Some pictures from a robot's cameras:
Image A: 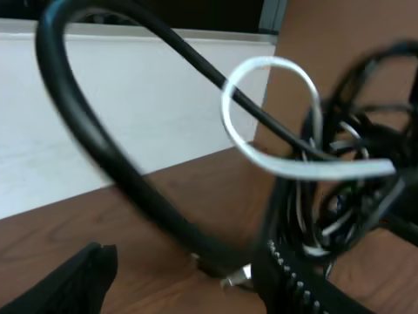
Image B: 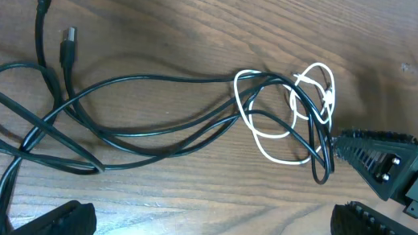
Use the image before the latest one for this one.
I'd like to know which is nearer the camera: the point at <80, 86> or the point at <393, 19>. the point at <80, 86>
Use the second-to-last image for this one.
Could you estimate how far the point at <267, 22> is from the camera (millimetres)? roughly 982 mm
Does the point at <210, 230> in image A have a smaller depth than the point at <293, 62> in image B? no
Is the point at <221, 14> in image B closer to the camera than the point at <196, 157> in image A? yes
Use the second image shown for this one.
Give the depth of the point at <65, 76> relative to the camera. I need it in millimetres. roughly 231 mm
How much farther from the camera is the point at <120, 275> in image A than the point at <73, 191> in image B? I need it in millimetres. 271 mm
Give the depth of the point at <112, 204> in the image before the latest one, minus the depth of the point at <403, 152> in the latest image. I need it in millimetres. 399 mm
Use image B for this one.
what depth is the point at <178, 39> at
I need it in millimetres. roughly 280 mm
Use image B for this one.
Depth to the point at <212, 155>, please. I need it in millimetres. roughly 281 mm
